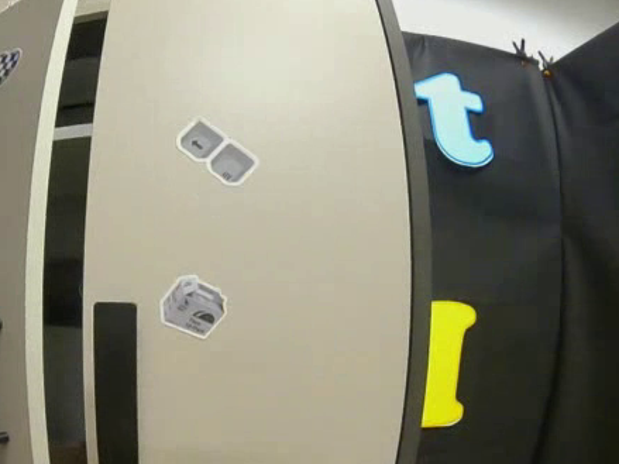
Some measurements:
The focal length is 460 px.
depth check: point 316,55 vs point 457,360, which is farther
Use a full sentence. Comparing point 316,55 with point 457,360, the object at greater depth is point 457,360.
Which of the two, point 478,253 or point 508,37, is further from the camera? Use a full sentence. Checking point 478,253 against point 508,37, the farther from the camera turns out to be point 508,37.
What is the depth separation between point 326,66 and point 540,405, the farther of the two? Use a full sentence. The front-to-back separation from point 326,66 back to point 540,405 is 61.4 cm.
